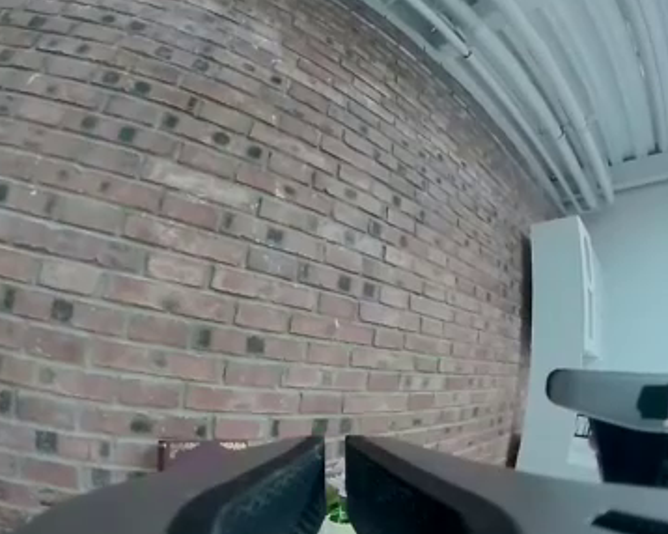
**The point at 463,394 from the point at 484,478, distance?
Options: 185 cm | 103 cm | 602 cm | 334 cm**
103 cm

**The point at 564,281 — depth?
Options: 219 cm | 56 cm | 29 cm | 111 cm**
111 cm

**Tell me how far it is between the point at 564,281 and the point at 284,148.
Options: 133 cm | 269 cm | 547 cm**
133 cm

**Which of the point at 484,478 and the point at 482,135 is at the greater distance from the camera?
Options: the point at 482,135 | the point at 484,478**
the point at 482,135

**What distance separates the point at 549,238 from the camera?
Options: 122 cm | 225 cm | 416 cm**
122 cm

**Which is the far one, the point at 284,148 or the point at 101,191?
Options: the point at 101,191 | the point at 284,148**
the point at 284,148

